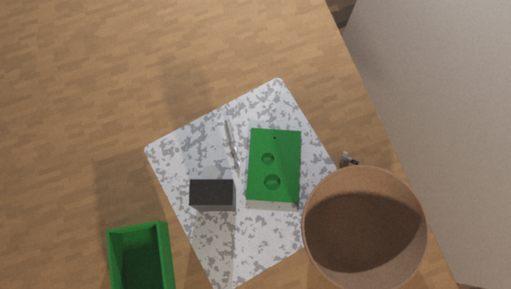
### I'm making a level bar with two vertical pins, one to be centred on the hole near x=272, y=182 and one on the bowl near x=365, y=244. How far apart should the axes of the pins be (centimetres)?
14 cm

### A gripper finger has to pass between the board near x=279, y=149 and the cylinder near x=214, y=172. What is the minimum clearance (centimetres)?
4 cm

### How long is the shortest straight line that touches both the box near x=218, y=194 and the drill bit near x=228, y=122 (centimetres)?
3 cm

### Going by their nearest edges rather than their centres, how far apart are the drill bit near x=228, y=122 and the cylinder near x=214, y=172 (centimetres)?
3 cm

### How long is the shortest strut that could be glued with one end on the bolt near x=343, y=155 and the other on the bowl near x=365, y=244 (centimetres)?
3 cm

